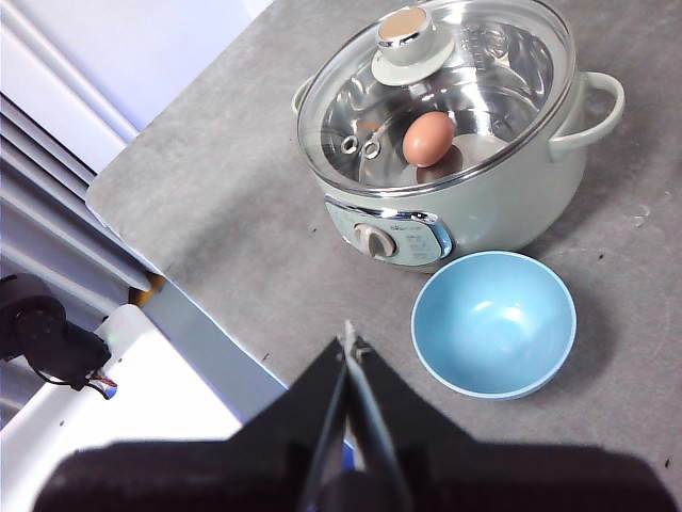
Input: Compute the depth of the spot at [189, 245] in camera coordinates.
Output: Approximately 0.63 metres.
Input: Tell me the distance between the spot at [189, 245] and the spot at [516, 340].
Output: Approximately 0.43 metres.
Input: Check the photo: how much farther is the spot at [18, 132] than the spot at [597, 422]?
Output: Approximately 0.93 metres.
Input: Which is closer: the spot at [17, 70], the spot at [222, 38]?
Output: The spot at [17, 70].
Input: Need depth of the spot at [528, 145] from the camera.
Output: Approximately 0.34 metres.
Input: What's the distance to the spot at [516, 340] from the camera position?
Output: Approximately 0.39 metres.
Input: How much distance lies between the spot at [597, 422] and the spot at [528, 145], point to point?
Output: Approximately 0.21 metres.
